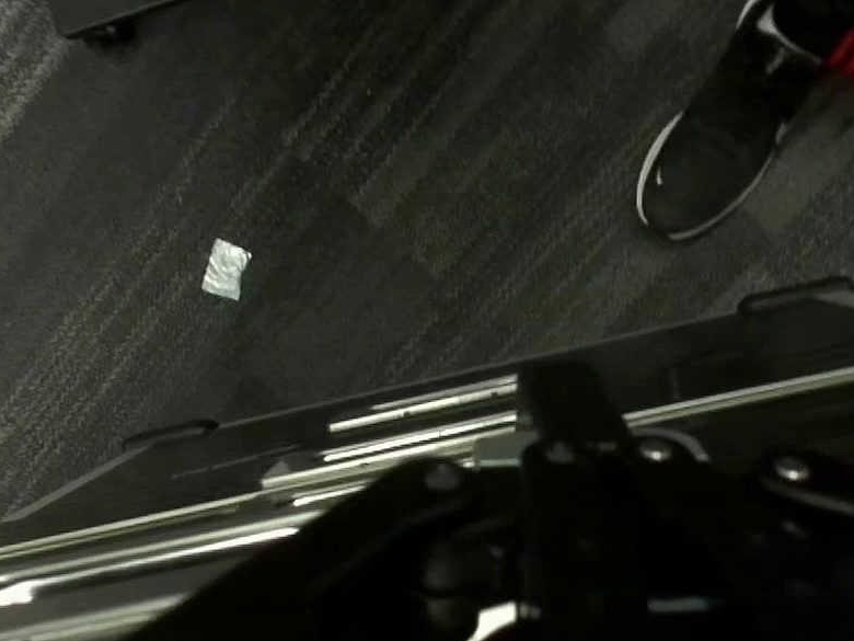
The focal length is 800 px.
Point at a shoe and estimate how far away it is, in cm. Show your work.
Pixel: (715, 146)
Endpoints: (692, 101), (772, 155)
Size in the image = √((772 − 692)² + (155 − 101)²) = 97 px
Physical size ≈ 10.3 cm
Distance from the camera = focal length × physical size ÷ size in the image = 800 × 10.3 ÷ 97 = 84.9 cm
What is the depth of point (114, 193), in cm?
95.9
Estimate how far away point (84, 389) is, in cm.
101.2
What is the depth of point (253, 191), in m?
0.944
